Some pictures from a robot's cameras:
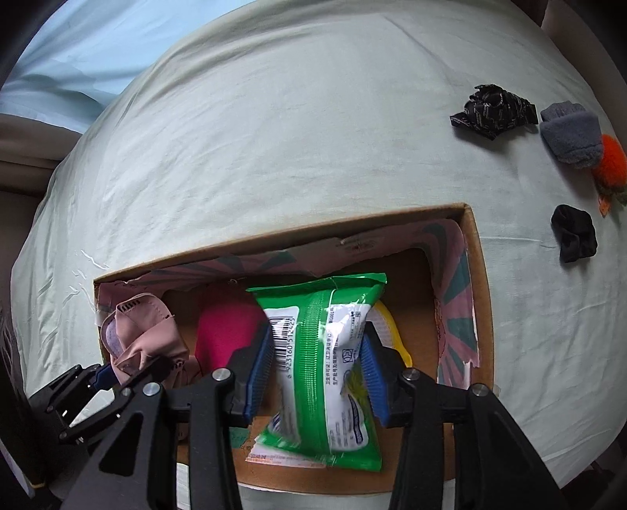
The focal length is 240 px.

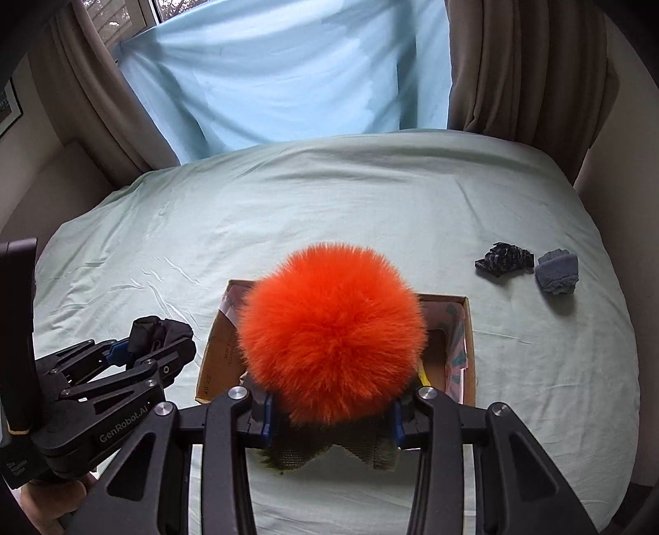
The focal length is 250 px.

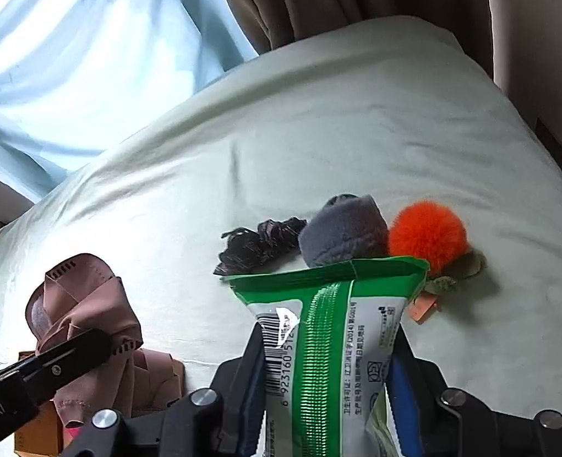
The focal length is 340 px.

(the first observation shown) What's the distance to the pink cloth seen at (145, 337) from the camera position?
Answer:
13.0 cm.
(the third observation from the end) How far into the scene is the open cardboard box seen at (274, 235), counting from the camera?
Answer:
11.8 cm.
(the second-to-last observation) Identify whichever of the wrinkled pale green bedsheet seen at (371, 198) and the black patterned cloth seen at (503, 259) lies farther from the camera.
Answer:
The wrinkled pale green bedsheet.
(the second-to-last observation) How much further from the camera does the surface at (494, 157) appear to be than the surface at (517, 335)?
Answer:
16.8 cm.
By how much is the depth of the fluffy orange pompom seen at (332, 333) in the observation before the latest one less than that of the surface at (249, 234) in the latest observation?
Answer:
31.0 cm.
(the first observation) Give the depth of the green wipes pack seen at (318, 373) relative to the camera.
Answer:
9.4 cm.
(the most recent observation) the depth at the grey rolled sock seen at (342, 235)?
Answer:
28.8 cm.
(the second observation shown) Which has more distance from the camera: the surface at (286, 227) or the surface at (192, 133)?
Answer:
The surface at (192, 133).
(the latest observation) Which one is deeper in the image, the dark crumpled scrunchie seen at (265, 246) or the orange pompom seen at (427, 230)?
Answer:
The dark crumpled scrunchie.
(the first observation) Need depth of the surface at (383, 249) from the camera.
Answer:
15.7 cm.
